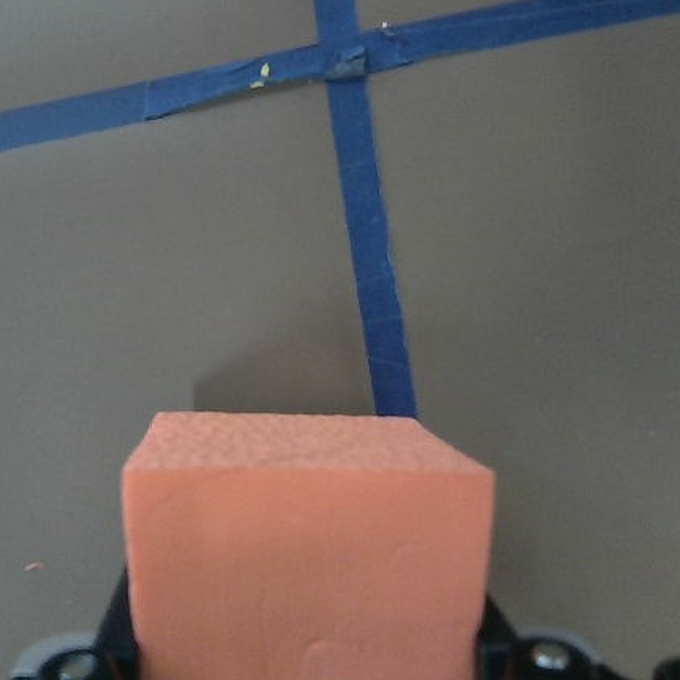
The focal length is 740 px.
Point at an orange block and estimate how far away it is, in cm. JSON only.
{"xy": [308, 549], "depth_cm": 12.0}
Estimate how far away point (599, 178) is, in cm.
17.6
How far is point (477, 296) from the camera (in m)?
0.180
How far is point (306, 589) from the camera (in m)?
0.121
